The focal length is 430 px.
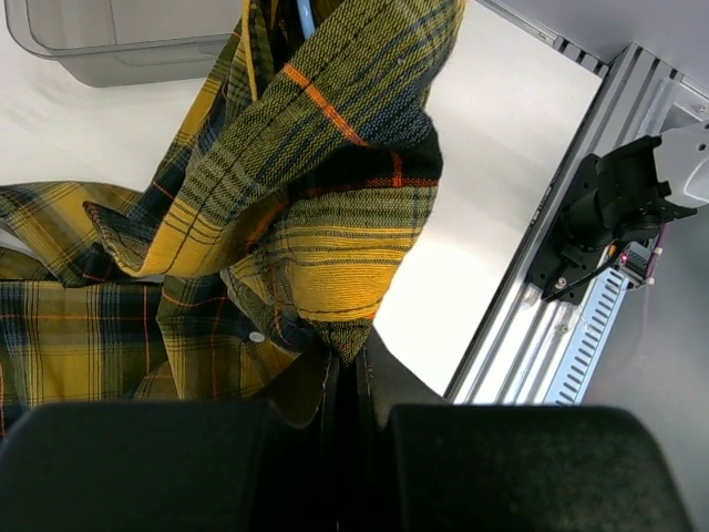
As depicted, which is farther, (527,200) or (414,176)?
(527,200)

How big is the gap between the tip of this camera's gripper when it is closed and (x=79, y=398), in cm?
34.1

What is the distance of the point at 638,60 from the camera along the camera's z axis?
0.615 m

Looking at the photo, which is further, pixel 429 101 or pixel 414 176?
pixel 429 101

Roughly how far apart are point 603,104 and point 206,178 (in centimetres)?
64.9

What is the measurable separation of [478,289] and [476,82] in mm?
281

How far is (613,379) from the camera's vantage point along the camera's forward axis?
1.622 ft

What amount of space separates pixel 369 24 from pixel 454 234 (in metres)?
0.447

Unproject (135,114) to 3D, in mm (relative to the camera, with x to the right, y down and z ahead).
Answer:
(-252, -177, 489)

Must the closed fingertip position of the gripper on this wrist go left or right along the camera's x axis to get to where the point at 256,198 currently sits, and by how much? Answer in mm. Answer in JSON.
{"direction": "left", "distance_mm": 21}

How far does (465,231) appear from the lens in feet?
1.685

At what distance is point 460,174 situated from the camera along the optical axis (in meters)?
0.531

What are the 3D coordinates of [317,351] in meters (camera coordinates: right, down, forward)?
(-0.010, 0.020, 0.107)

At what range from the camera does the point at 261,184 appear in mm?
95

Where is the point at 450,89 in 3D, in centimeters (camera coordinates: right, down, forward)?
(12.3, -23.5, 55.9)

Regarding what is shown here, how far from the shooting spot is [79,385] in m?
0.378

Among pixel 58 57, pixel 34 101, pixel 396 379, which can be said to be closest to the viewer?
pixel 396 379

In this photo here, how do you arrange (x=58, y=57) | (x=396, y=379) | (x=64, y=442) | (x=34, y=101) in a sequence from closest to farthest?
(x=64, y=442)
(x=396, y=379)
(x=58, y=57)
(x=34, y=101)

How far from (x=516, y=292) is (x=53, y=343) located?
0.472 meters

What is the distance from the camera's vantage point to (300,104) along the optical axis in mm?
85

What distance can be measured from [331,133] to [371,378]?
0.051m

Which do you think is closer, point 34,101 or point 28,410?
point 28,410

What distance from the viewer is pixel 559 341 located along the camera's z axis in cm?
49.3

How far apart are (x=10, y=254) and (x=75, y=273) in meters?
0.079

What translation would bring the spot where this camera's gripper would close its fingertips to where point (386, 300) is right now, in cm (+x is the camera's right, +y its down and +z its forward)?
(3.5, 1.5, 32.9)

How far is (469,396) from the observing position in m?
0.462

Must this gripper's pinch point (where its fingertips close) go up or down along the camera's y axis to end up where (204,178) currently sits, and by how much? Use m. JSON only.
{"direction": "up", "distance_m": 0.040}
